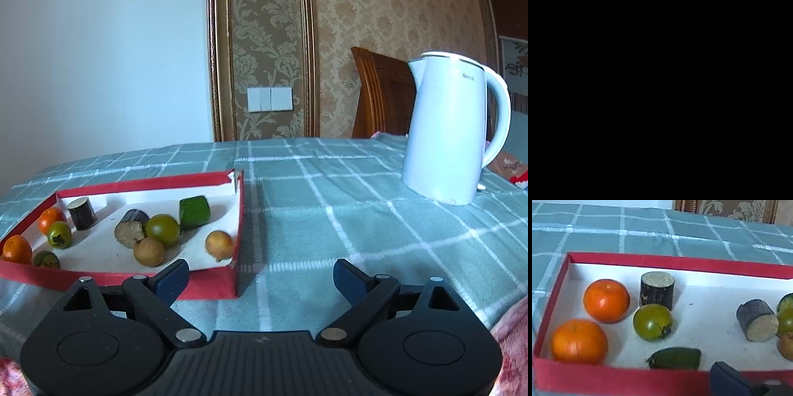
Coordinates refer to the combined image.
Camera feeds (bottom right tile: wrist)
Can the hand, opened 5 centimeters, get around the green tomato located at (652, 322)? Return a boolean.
true

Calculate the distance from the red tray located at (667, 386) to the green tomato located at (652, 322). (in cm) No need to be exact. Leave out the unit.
7

